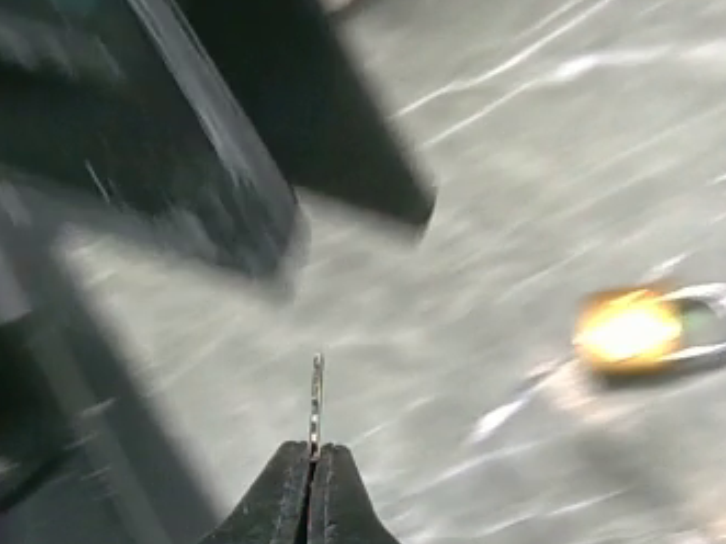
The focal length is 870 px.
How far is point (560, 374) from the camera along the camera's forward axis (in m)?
0.342

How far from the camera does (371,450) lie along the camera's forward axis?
36.2 cm

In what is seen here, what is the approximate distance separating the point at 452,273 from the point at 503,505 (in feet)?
0.370

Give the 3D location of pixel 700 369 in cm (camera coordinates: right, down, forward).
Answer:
(12.5, 3.6, 31.8)

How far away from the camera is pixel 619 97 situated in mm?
403

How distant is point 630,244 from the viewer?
35.9 centimetres

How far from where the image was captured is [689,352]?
323mm

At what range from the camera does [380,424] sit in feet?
1.203

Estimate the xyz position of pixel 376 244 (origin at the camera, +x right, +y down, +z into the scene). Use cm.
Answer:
(0.6, -1.3, 42.2)

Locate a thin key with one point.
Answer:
(316, 400)

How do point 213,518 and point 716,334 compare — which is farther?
point 213,518

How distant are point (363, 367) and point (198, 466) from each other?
0.093 m

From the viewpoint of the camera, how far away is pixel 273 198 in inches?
4.88

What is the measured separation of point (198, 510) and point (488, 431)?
14.1 centimetres

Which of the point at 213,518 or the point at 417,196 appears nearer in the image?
the point at 417,196

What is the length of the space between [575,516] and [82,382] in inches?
11.13

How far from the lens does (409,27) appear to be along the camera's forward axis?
0.496m

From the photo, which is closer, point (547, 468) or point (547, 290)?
point (547, 468)

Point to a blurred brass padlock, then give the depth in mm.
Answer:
[632,327], 326 mm
